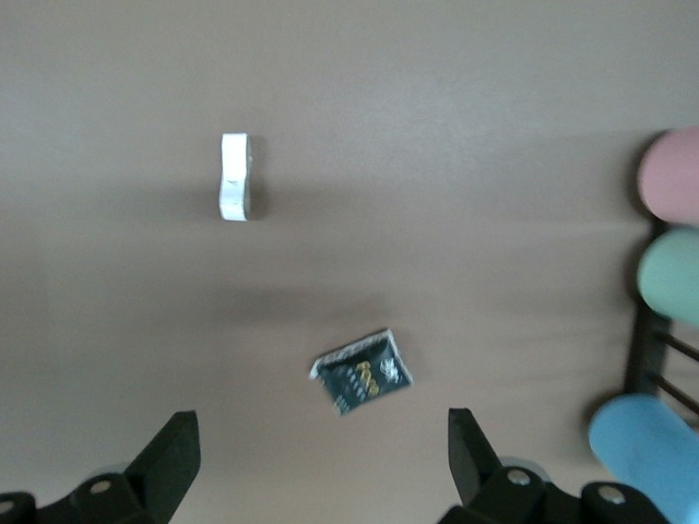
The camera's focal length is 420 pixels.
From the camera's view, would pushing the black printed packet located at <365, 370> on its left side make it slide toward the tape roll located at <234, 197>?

No.

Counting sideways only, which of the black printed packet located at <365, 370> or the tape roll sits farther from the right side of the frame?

The tape roll.

